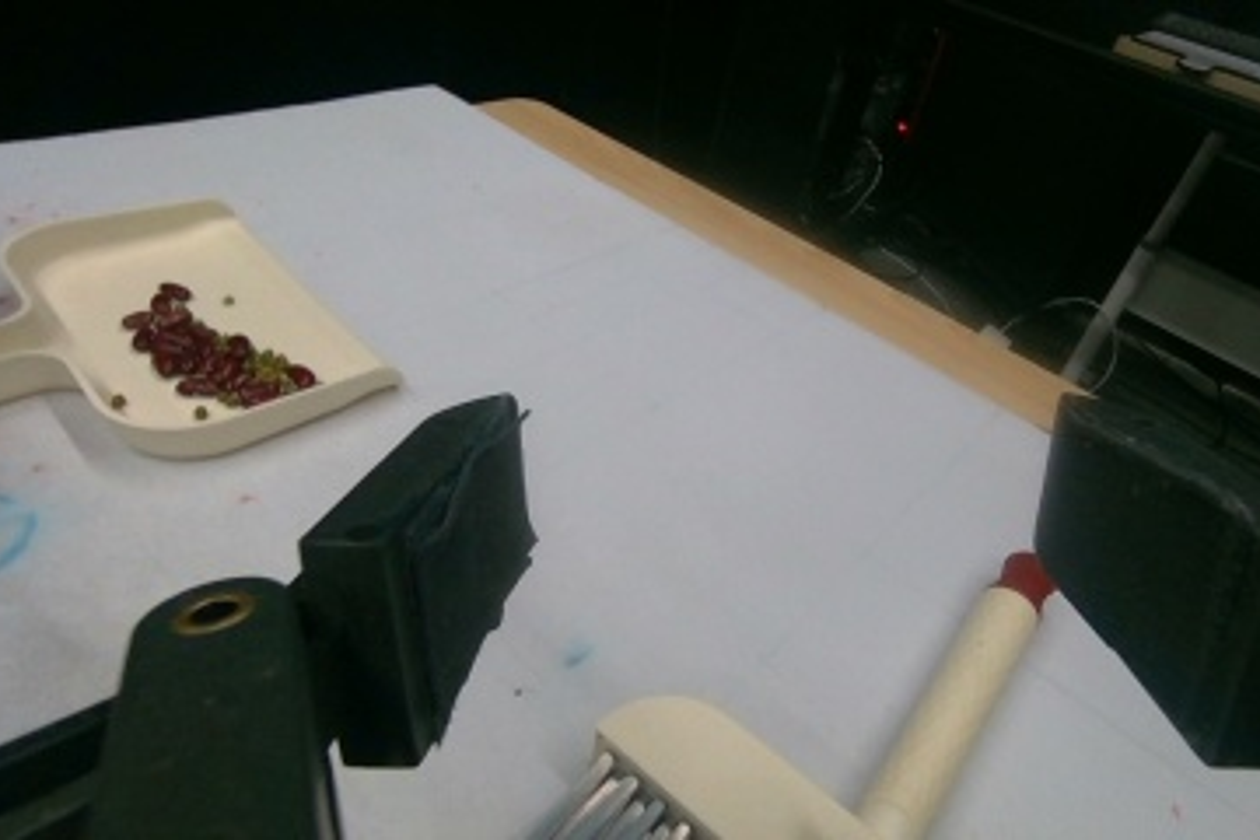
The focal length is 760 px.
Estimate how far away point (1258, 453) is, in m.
1.66
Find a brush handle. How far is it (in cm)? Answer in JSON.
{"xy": [918, 775], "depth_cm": 22.8}
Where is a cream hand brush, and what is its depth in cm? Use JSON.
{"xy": [684, 778], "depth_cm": 20.9}
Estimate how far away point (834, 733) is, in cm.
25.3
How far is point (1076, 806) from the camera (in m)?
0.25
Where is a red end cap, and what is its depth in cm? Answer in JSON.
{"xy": [1020, 575], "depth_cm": 29.1}
